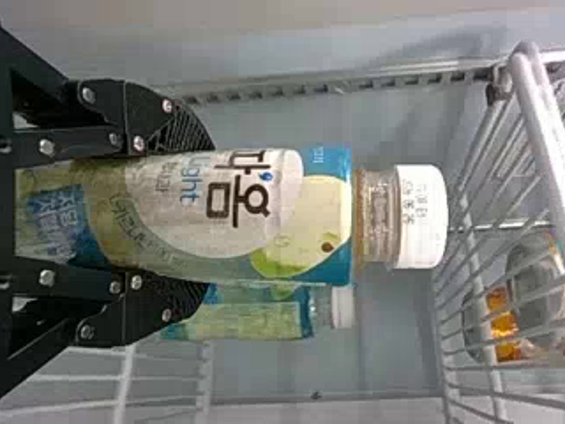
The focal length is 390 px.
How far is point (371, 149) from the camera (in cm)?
30.9
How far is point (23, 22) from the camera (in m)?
0.194
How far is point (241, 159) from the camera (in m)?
0.139
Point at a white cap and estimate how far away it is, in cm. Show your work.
Location: (424, 216)
Endpoints: (420, 268), (422, 165)
Apparent size = sqrt((422 - 420)^2 + (268 - 165)^2) = 103 px
True size ≈ 3.7 cm
Depth = focal length * true size / apparent size = 390 * 3.7 / 103 = 14.0 cm
